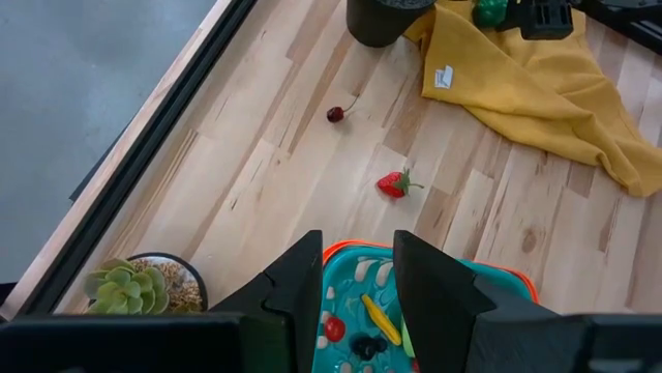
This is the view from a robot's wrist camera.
**need distance the strawberry near x=393, y=185 to the cherry near x=335, y=114
(Unit: millimeters)**
115 mm

**need distance the spot at pixel x=74, y=44 to the spot at pixel x=146, y=178
(Unit: millimeters)**
1252 mm

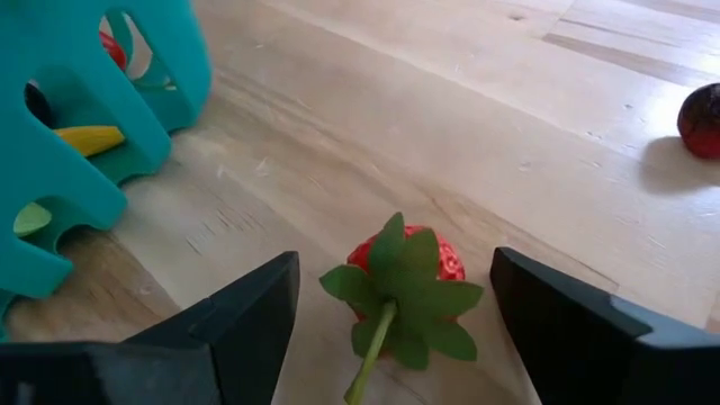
**need distance the toy strawberry near x=404, y=276 to the spot at pixel x=137, y=167
(Unit: millimeters)**
114 mm

**need distance the spot at pixel x=273, y=284 to the spot at pixel x=43, y=24
(Unit: millimeters)**
82 mm

